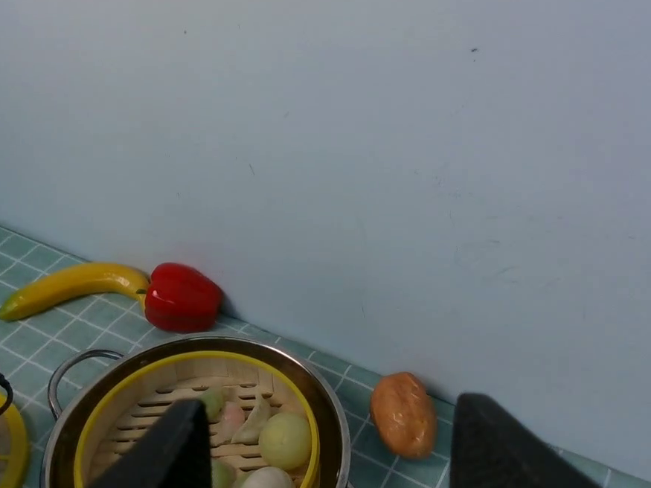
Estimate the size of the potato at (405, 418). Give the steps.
Physical span ≈ 8.9 cm
Endpoints: (386, 375), (423, 458)
Span in the image = √((423 − 386)² + (458 − 375)²) = 91 px
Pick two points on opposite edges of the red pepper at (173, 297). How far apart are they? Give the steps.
Physical span ≈ 8.6 cm
Endpoints: (146, 290), (217, 308)
Span in the image = √((217 − 146)² + (308 − 290)²) = 73 px
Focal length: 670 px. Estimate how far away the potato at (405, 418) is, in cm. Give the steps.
Depth = focal length × physical span ÷ span in the image = 670 × 8.9 ÷ 91 = 65.5 cm
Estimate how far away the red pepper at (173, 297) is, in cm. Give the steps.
Depth = focal length × physical span ÷ span in the image = 670 × 8.6 ÷ 73 = 78.9 cm
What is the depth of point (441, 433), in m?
0.712
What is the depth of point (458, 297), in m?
0.640
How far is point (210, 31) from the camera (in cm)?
58.8
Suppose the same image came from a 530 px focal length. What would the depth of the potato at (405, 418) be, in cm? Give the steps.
Depth = focal length × physical span ÷ span in the image = 530 × 8.9 ÷ 91 = 51.8 cm
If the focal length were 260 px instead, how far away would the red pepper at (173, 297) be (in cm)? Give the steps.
Depth = focal length × physical span ÷ span in the image = 260 × 8.6 ÷ 73 = 30.6 cm
